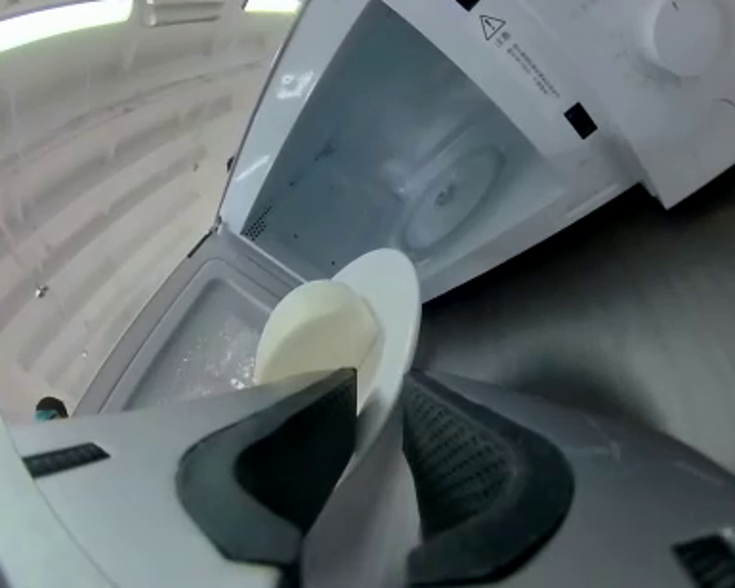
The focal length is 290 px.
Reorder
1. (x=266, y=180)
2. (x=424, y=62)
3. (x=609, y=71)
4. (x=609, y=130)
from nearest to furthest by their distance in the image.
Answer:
(x=609, y=71)
(x=609, y=130)
(x=266, y=180)
(x=424, y=62)

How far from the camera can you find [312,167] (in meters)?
0.420

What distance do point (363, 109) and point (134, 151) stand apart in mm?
4516

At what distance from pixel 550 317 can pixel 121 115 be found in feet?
13.309

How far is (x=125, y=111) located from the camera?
225.9 centimetres

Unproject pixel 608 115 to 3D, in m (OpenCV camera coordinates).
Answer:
(0.140, -0.095, 0.112)

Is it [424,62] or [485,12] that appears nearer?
[485,12]

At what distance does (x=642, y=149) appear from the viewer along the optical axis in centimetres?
10.4

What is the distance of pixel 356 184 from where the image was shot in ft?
1.563

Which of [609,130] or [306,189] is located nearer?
[609,130]

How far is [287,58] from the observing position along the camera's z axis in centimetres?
14.5

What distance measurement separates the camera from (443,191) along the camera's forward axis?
35.3 centimetres

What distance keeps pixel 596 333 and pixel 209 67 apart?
16.058 feet

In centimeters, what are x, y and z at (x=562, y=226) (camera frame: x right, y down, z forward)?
(14.9, -4.6, 18.9)

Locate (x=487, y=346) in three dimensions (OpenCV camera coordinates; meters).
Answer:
(0.098, 0.046, 0.229)

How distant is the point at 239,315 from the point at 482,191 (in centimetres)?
29.6

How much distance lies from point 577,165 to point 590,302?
92mm

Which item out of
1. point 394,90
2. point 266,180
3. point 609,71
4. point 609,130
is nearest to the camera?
point 609,71

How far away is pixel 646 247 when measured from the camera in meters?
0.139

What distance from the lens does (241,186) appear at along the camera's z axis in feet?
0.831

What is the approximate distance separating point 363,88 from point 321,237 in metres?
0.241

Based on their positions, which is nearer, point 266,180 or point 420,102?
point 266,180

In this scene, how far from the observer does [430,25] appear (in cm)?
11.1
